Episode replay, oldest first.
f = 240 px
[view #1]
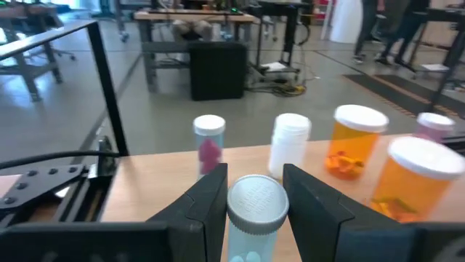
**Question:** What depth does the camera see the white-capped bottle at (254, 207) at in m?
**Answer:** 0.088 meters

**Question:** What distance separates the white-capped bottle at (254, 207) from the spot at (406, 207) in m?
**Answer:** 0.156 meters

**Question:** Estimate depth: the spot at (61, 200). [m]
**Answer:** 0.244 meters

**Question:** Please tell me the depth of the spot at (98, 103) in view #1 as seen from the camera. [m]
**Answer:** 2.433 meters

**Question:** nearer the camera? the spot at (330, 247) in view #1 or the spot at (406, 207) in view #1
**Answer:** The spot at (330, 247) in view #1

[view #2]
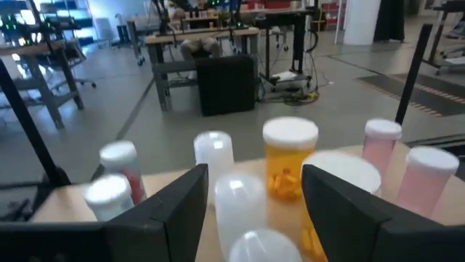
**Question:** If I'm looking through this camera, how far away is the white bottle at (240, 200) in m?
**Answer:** 0.139 meters

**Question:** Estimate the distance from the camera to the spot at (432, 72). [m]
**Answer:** 3.288 meters

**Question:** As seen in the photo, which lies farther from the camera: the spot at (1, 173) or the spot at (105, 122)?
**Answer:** The spot at (105, 122)

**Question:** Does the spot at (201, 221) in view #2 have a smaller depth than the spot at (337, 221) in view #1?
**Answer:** No

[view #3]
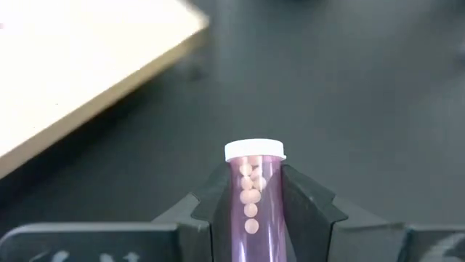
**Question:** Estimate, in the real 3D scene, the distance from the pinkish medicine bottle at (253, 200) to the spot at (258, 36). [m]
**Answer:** 0.170 meters

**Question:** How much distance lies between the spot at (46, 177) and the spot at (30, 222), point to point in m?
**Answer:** 0.026 meters

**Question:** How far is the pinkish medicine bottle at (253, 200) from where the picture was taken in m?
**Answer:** 0.099 meters

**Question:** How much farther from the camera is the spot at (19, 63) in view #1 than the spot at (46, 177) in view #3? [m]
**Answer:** 2.354 meters

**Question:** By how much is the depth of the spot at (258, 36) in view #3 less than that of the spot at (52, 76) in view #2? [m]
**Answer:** 2.859 meters

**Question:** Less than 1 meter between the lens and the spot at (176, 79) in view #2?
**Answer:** No

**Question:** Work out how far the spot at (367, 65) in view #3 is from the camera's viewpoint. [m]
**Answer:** 0.218 meters

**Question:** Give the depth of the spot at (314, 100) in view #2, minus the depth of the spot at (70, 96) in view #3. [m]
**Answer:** 2.649 meters

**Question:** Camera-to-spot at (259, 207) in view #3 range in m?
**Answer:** 0.098 meters

